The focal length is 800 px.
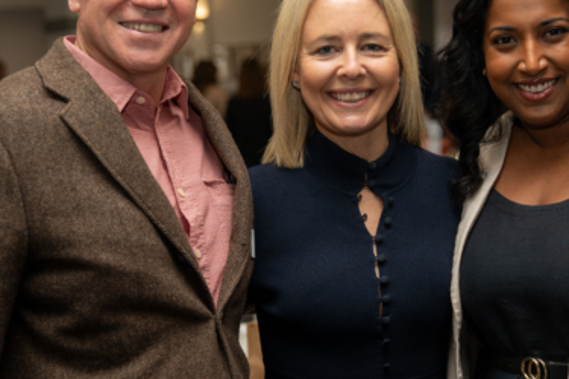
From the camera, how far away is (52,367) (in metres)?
1.38

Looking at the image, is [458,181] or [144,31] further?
[458,181]

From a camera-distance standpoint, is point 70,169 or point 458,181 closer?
point 70,169

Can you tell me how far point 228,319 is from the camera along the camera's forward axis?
1538mm

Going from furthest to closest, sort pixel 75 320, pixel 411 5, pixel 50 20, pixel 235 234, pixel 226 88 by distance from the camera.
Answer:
1. pixel 226 88
2. pixel 411 5
3. pixel 50 20
4. pixel 235 234
5. pixel 75 320

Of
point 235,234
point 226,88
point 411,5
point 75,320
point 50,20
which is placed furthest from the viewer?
point 226,88

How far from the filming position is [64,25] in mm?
6252

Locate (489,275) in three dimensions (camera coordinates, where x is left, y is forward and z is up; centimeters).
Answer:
(-44, 170, -18)

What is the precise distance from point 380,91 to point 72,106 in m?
0.73

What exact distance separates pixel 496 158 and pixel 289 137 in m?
0.51

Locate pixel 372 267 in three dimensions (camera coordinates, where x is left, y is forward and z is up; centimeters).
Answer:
(-20, 180, -18)

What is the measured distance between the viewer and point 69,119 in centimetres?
140

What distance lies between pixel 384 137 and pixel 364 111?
6.4 inches

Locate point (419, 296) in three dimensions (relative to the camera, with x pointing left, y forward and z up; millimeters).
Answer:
(-302, 1788, -239)

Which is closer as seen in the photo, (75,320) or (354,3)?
(75,320)

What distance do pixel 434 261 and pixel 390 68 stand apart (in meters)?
0.46

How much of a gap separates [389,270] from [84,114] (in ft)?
2.50

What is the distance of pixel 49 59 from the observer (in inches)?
59.3

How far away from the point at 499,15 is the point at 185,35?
677 mm

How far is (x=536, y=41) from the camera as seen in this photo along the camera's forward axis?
167 centimetres

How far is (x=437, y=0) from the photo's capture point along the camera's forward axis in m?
10.4

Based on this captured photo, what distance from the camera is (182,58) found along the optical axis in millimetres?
12431

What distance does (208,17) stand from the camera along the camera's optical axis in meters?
12.2
